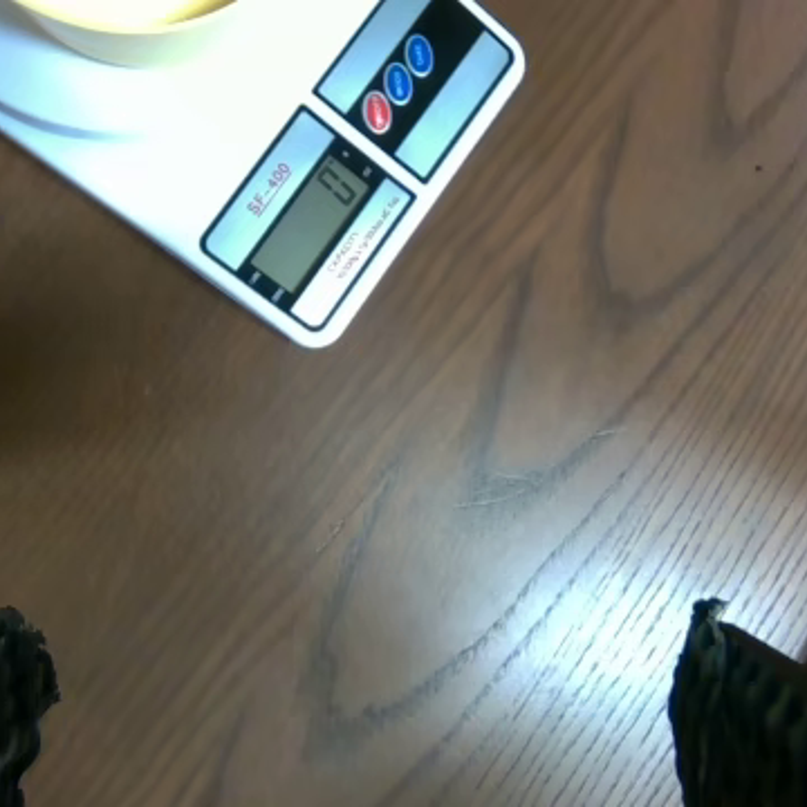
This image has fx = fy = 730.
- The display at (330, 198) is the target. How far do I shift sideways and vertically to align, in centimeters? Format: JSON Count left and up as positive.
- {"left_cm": 1, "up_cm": 2}
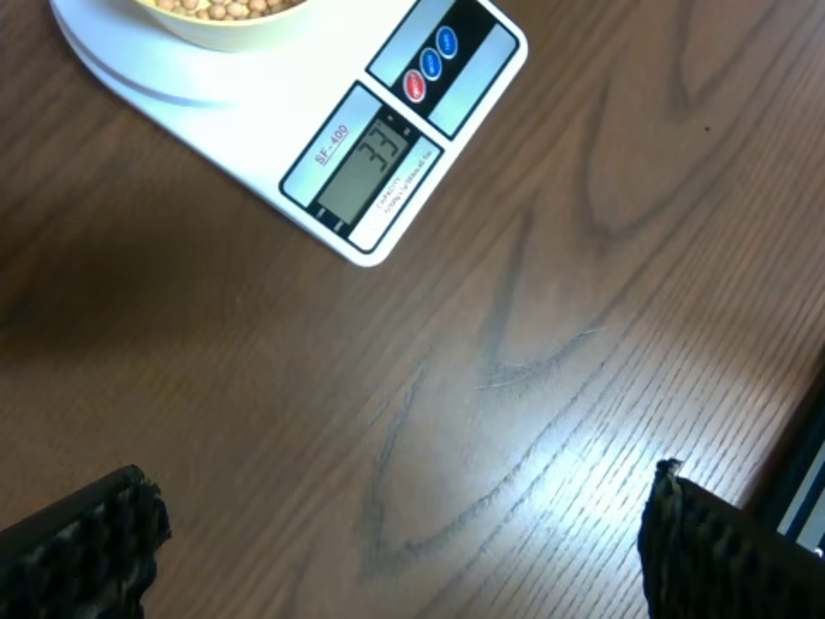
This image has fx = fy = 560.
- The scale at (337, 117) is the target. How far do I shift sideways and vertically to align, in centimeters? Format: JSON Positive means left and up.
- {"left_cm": 3, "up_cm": 4}
